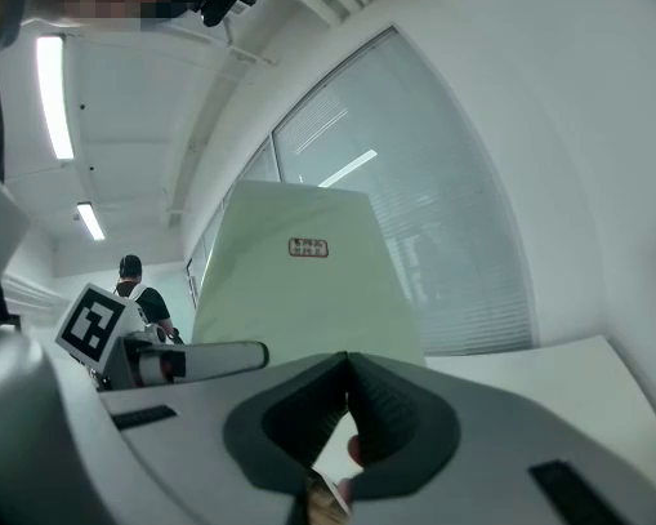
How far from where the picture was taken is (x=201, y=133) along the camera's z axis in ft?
6.885

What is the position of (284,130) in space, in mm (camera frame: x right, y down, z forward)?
(-329, -923, 1208)

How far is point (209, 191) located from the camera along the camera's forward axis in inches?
88.62

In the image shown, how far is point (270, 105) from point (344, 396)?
184.7cm

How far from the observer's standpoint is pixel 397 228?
2.558 ft

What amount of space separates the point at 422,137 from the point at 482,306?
0.712m

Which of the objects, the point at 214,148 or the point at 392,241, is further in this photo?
the point at 214,148

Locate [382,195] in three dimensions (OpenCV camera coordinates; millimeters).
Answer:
(236, -298, 806)

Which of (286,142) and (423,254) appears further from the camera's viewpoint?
(286,142)

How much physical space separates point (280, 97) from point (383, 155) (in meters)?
1.081

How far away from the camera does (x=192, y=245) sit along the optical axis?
3.072 metres

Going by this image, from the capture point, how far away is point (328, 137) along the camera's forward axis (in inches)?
37.97

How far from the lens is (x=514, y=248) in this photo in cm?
48.6

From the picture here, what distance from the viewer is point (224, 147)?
1.868m

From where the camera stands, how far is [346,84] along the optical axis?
0.836 meters

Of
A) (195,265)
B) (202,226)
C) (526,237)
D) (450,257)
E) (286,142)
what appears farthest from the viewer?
(195,265)

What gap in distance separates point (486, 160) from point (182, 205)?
4491 mm

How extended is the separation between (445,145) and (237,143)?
185.4 cm

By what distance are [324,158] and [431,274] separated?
2.696 ft

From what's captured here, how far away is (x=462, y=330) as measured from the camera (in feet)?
2.109

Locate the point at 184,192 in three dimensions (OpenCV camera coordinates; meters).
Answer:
(-2.620, -1.222, 3.042)

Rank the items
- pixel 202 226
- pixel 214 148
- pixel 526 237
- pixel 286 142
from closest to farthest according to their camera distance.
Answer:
pixel 526 237 < pixel 286 142 < pixel 214 148 < pixel 202 226

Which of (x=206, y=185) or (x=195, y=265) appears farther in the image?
(x=195, y=265)
